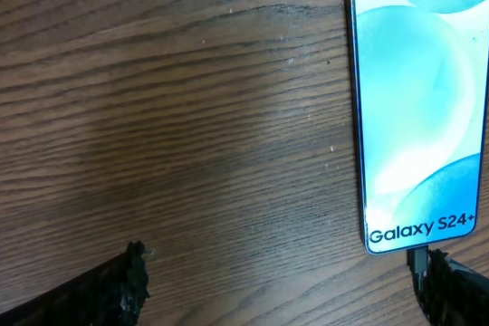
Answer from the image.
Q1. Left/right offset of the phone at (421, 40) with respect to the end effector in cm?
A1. 6.8 centimeters to the right

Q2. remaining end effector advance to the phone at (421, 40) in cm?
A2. About 9.1 centimeters

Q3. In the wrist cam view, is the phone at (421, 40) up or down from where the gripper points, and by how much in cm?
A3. 6.3 centimeters up

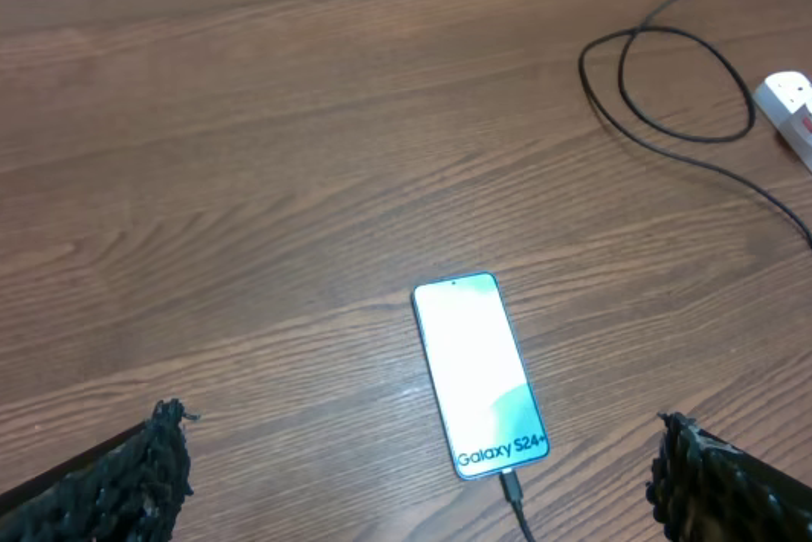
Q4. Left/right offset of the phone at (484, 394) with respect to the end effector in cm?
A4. 4.5 centimeters to the right

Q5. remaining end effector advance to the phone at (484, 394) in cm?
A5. About 23.7 centimeters

